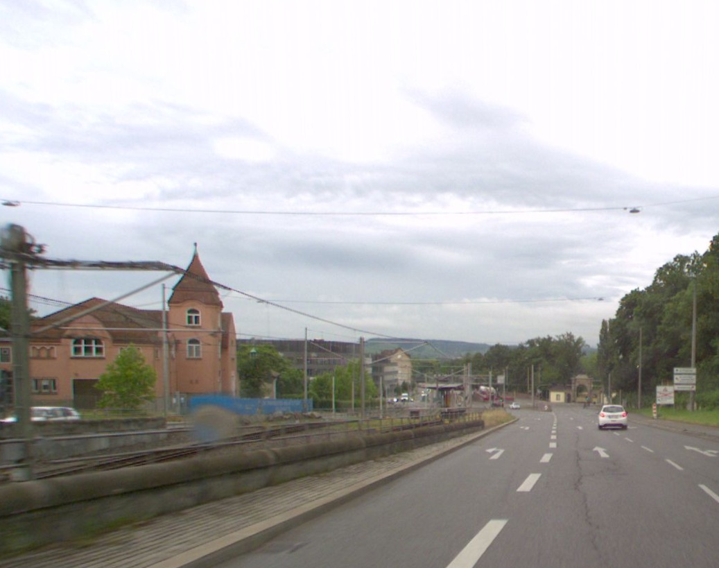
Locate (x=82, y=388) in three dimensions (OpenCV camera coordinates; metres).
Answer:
(-25.25, 10.78, 77.07)

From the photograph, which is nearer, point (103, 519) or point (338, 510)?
point (103, 519)

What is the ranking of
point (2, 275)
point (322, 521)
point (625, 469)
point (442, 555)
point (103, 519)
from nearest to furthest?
1. point (442, 555)
2. point (103, 519)
3. point (322, 521)
4. point (625, 469)
5. point (2, 275)

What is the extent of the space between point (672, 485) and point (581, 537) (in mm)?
4981

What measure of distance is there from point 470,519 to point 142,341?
239 ft

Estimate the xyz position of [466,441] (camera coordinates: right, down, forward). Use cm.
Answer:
(385, 566, 2461)

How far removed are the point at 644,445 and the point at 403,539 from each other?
52.7 ft

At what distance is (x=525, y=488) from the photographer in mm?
11202

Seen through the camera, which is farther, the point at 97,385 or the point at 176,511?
the point at 97,385

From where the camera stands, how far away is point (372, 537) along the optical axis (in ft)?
25.5

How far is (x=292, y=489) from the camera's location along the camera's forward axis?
1138 cm

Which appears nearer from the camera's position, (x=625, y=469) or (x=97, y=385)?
(x=625, y=469)

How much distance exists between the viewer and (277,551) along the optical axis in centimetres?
740

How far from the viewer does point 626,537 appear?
6.58 metres

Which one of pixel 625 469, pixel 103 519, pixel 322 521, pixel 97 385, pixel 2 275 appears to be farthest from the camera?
pixel 97 385

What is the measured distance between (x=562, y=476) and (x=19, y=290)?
15.0m

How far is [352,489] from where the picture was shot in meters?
11.3

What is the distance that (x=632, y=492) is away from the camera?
9.91m

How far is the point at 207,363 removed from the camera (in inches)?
3521

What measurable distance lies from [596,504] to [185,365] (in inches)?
3288

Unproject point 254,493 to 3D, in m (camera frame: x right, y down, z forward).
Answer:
(-1.49, 3.16, 10.94)

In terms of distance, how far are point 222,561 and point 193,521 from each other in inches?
69.3

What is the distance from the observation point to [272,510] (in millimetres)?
9262
